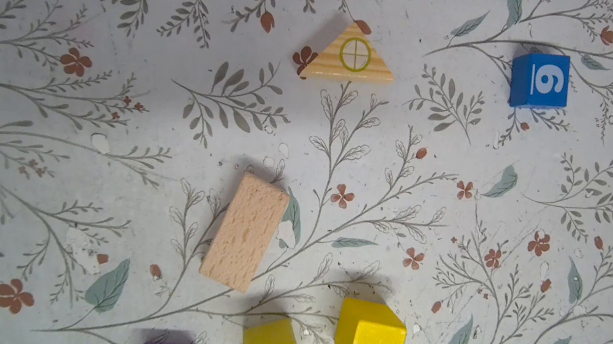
If you average the pixel positions of the tan block located at (251, 220) and the wooden triangle located at (348, 60), is the result to the right or left of the wooden triangle located at (348, 60)?
Left.
If someone viewed this photo upside down, would the wooden triangle located at (348, 60) look higher than the tan block located at (251, 220) to them?
No.
In a swap of the wooden triangle located at (348, 60) and the tan block located at (251, 220), is the tan block located at (251, 220)'s trip across the image toward the right or left?
Right.
